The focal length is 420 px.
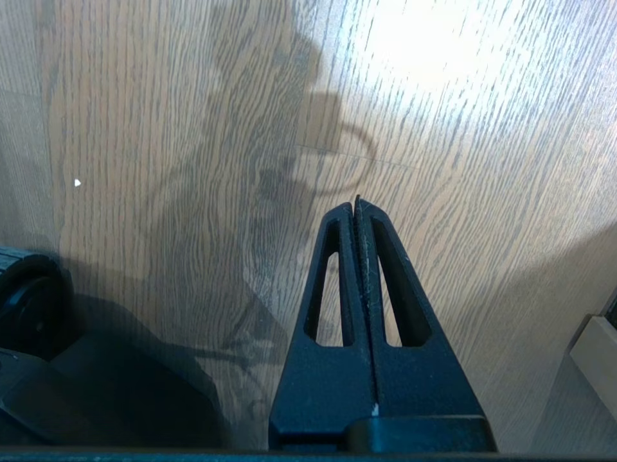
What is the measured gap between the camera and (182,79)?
0.393 metres

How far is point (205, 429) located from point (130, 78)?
0.412m

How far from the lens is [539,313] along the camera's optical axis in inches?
18.46

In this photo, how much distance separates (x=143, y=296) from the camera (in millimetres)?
500

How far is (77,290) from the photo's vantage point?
50.4cm

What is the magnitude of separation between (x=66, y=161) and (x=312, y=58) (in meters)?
0.279

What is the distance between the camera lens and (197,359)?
0.534m

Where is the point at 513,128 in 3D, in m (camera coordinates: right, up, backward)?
(0.196, 0.099, -0.387)

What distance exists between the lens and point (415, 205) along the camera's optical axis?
1.398 ft

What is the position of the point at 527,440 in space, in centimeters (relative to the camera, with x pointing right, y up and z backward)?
(30.4, -29.1, -55.5)

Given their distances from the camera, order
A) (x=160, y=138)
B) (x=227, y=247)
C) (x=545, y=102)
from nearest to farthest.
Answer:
1. (x=545, y=102)
2. (x=160, y=138)
3. (x=227, y=247)

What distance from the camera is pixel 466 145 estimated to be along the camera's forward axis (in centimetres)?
39.7

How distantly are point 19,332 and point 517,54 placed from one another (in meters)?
0.541

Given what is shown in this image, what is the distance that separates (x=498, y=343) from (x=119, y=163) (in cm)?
48.0

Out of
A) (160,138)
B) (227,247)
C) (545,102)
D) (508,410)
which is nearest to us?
(545,102)

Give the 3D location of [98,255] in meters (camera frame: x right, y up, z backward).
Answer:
(-0.244, -0.028, -0.481)

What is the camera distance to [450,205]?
16.66 inches

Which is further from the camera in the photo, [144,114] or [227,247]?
[227,247]

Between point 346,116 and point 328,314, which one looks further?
point 328,314

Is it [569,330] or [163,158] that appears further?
[569,330]

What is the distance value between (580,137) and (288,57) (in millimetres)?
290

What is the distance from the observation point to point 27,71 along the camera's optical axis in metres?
0.401

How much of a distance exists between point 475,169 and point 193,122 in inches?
11.18
